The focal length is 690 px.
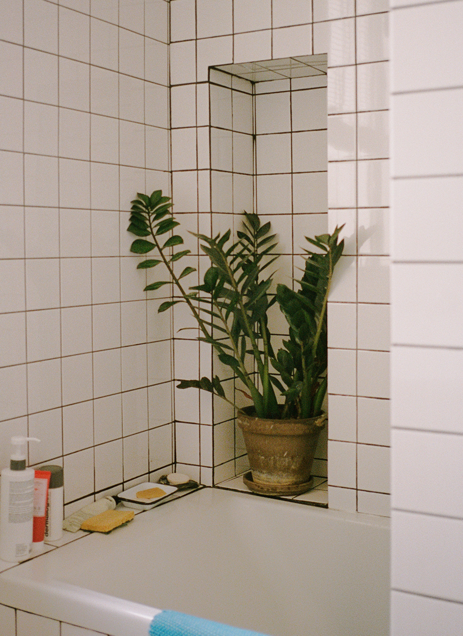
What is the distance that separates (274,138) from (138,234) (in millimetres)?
669

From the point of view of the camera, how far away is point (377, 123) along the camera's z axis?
6.37ft

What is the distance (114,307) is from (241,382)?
0.57m

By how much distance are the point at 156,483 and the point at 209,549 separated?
334 millimetres

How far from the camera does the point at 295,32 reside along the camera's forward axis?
2.05 meters

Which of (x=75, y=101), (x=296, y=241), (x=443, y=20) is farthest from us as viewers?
(x=296, y=241)

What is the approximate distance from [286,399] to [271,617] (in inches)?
24.4

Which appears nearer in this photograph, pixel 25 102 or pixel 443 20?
pixel 443 20

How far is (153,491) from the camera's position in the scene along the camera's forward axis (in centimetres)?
212

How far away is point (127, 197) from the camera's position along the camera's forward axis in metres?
2.10

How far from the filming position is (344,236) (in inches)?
78.9

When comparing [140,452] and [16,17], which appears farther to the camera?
[140,452]

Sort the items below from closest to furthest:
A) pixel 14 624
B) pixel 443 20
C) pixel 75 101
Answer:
pixel 443 20 → pixel 14 624 → pixel 75 101

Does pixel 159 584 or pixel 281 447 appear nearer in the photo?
pixel 159 584

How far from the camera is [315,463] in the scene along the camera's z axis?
2.42 m

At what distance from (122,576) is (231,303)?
2.62 feet

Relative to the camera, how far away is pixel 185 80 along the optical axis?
2232 mm

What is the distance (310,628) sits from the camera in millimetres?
1906

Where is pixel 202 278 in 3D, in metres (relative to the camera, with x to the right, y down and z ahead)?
(-0.09, -0.13, 2.24)

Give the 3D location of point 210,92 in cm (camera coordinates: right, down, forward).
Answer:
(-7, -72, 220)

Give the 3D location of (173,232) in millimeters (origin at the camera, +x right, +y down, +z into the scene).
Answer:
(-190, -283, 2277)

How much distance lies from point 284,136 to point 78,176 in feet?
2.68

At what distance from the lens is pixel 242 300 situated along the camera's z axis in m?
2.05
